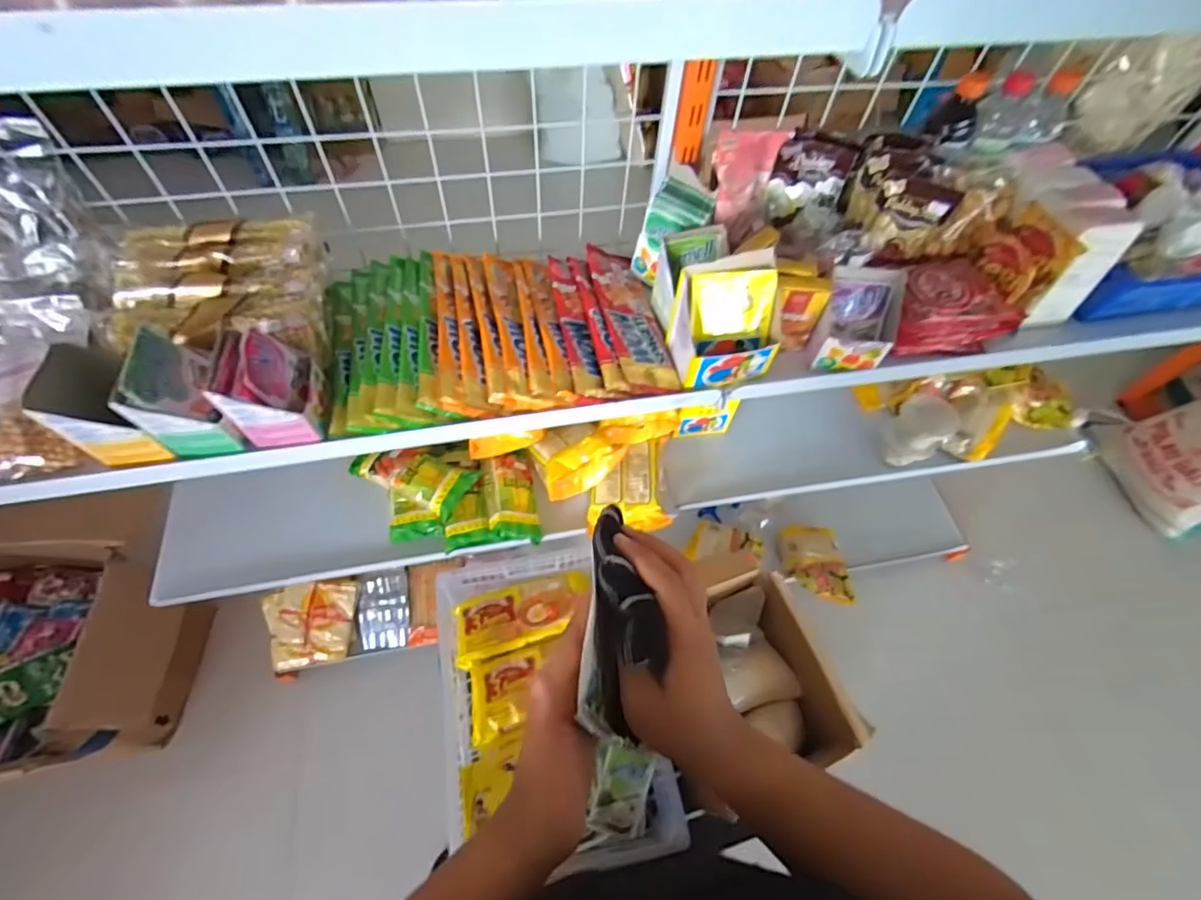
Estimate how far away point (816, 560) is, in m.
1.285
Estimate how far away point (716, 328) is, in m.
0.590
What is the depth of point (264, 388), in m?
0.529
